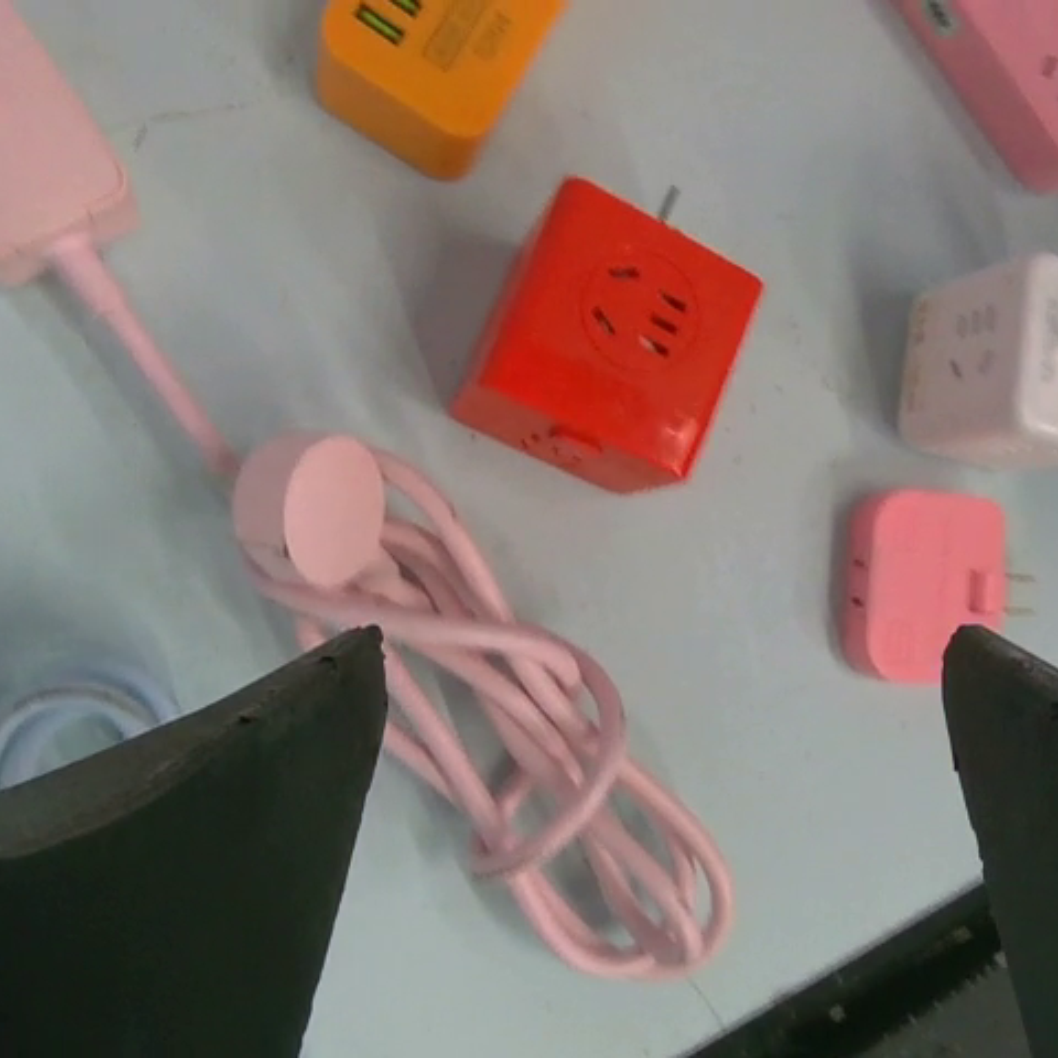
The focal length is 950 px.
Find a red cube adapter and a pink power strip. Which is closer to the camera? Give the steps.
Red cube adapter: at (616, 329), depth ≈ 23.4 cm
Pink power strip: at (1039, 60), depth ≈ 32.2 cm
Comparison: 23.4 < 32.2
Answer: red cube adapter
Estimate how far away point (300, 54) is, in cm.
26.6
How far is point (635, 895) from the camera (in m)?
0.289
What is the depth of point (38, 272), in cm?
23.4
